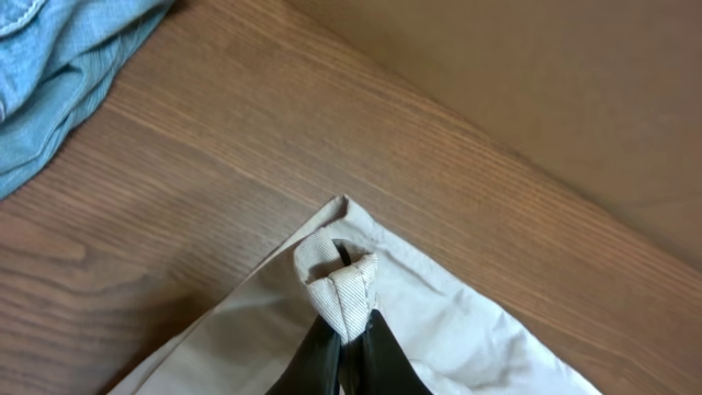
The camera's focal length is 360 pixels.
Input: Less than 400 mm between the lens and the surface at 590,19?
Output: Yes.
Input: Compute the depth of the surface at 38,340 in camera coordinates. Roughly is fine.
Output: About 199 mm.
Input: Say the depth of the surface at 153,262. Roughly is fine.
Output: About 230 mm.
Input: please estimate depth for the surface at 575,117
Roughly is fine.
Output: About 314 mm.
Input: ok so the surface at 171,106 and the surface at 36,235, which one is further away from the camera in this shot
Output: The surface at 171,106.
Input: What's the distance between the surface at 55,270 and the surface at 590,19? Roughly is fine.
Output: About 371 mm.
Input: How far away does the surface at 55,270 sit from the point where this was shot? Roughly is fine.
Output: About 210 mm.
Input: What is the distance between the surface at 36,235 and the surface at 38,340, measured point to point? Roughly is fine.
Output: About 60 mm.
